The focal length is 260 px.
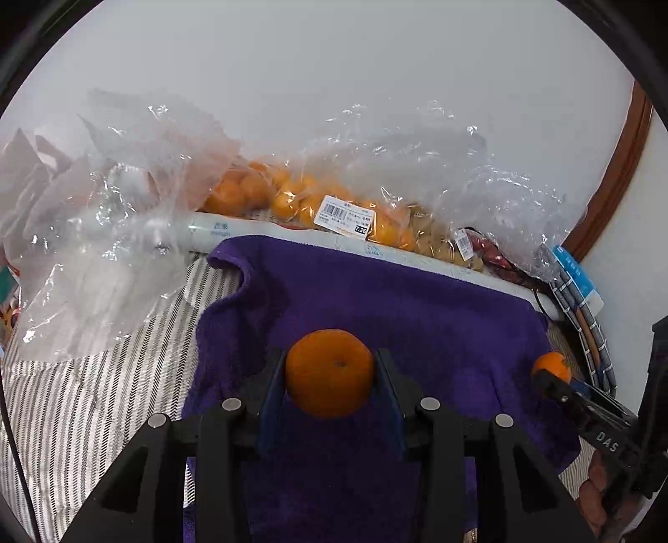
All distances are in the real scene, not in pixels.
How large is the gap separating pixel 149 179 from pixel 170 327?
11.0 centimetres

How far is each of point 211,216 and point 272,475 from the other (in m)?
0.20

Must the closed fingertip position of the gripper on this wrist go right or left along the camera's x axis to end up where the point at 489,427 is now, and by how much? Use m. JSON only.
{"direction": "right", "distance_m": 0.053}

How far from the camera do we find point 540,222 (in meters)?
0.32

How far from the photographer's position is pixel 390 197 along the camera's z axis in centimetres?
29.1

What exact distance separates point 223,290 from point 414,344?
162mm

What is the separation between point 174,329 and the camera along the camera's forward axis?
0.521 feet

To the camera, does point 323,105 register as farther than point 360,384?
Yes

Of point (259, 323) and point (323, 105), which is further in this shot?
point (323, 105)

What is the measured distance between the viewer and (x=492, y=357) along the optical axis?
0.21 m

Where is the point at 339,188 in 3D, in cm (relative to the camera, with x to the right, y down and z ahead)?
(1.0, -11.5, 27.8)

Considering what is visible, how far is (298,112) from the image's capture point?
25.8cm

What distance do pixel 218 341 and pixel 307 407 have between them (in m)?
0.06

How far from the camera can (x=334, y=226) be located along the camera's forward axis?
258 millimetres

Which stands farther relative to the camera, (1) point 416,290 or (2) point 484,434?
(1) point 416,290

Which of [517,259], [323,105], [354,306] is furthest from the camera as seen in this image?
[517,259]

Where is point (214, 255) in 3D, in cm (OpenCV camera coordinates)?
(-7.3, -2.2, 15.0)

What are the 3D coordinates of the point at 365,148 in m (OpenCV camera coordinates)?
(0.043, -0.175, 0.283)

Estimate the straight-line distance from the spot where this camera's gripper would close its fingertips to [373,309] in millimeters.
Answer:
93

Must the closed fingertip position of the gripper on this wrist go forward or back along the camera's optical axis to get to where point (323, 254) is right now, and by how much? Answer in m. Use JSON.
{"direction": "forward", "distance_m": 0.069}

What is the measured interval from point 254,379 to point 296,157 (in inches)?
10.31

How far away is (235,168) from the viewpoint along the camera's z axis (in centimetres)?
25.4

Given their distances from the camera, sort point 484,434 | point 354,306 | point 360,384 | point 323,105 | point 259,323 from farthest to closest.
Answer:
point 323,105, point 354,306, point 259,323, point 360,384, point 484,434

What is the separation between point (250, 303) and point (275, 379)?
69 millimetres

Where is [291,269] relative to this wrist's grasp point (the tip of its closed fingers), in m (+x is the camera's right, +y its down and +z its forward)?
(-0.029, -0.050, 0.064)

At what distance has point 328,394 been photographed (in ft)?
0.33

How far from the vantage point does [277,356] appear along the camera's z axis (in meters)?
0.11
